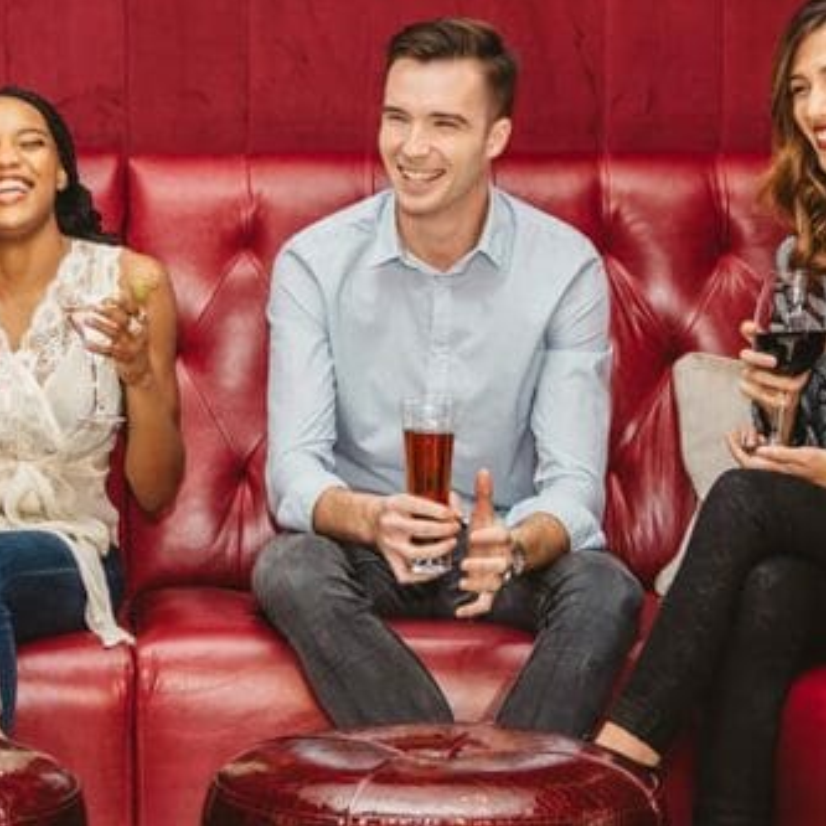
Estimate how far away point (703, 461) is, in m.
3.20
